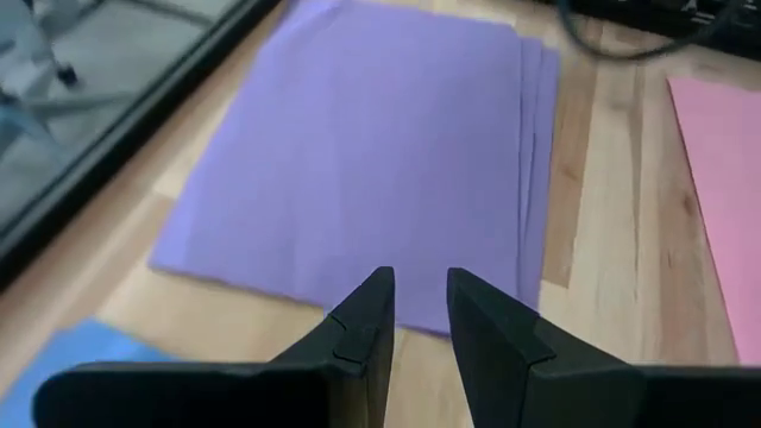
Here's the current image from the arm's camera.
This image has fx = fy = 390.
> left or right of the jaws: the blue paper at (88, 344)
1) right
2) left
2)
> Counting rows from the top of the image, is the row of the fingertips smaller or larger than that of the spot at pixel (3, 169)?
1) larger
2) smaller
1)
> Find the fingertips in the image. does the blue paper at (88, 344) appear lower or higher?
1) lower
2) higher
1)
